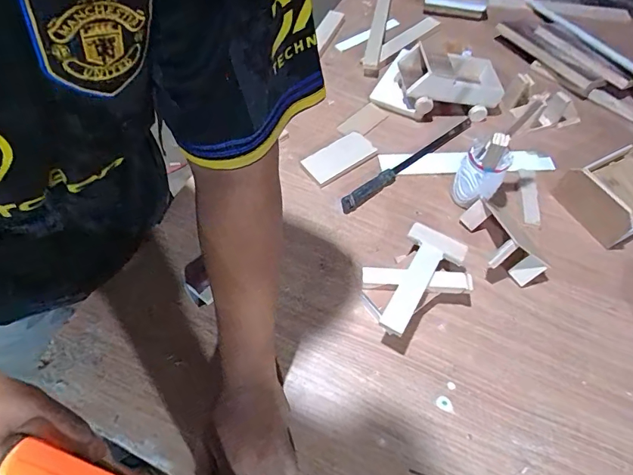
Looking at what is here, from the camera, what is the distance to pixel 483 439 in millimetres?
490

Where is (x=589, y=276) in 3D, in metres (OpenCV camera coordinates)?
(0.395, 0.057, 0.611)

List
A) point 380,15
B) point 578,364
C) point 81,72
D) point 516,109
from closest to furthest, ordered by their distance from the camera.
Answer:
point 81,72 < point 578,364 < point 516,109 < point 380,15

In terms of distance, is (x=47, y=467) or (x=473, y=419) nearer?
(x=47, y=467)

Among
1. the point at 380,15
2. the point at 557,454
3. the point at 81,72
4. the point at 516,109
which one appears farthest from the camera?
the point at 380,15

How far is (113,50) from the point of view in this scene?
0.225 meters

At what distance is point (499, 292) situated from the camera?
1.937 feet

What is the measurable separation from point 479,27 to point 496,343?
659mm

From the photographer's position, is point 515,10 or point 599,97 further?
point 515,10

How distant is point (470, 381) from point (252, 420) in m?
0.270

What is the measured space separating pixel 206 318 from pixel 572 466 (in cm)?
46.3

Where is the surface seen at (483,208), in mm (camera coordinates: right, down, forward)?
(239, -41, 605)

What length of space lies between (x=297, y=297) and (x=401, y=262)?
154mm

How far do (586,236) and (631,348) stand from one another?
0.174 m

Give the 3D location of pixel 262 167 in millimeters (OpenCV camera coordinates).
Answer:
(-45, -57, 351)

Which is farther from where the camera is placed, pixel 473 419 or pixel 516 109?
pixel 516 109

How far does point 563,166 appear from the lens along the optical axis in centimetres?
71.7

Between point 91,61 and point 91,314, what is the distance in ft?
1.365

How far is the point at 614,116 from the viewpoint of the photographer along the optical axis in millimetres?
750

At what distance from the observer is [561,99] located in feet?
2.267

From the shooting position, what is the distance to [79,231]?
453 millimetres

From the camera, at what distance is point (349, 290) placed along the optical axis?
1.913 feet

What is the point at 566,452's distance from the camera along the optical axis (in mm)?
484
